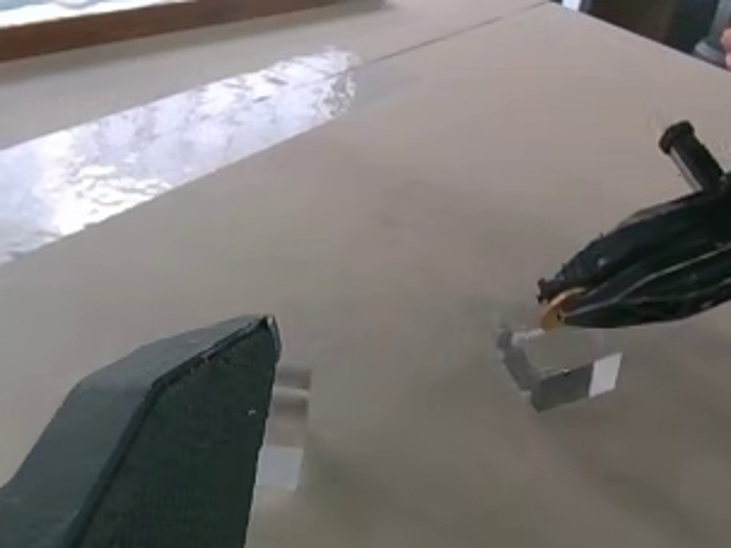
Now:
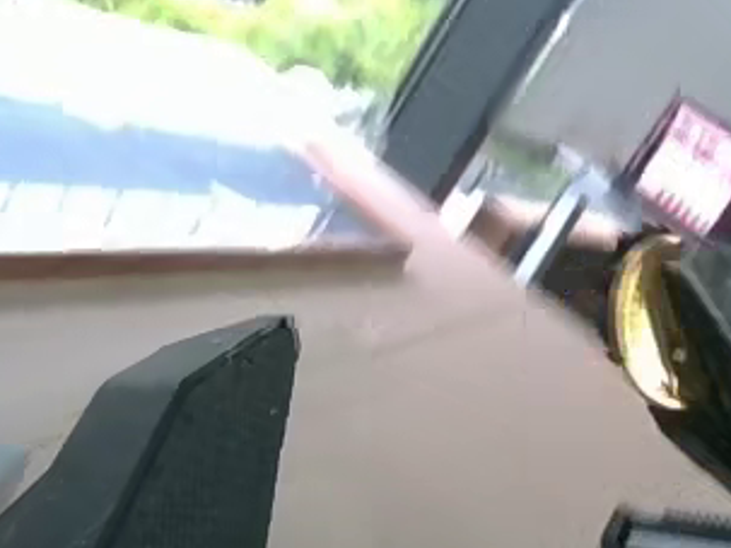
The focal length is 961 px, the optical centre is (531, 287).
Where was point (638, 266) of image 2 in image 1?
moved
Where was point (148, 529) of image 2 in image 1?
on the gripper
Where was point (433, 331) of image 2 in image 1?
[427, 48]
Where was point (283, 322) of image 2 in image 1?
on the gripper
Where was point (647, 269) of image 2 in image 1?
moved
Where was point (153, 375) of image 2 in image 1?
on the gripper
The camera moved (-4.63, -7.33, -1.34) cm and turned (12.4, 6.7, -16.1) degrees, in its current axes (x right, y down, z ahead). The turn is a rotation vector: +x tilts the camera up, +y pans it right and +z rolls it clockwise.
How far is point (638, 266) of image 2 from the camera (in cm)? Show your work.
Same point in image 1: it moved, so can't triangulate
Depth ≈ 11.8 cm
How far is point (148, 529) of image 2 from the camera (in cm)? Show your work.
Same point in image 1: it moves with the camera, so can't triangulate
Depth ≈ 6.5 cm
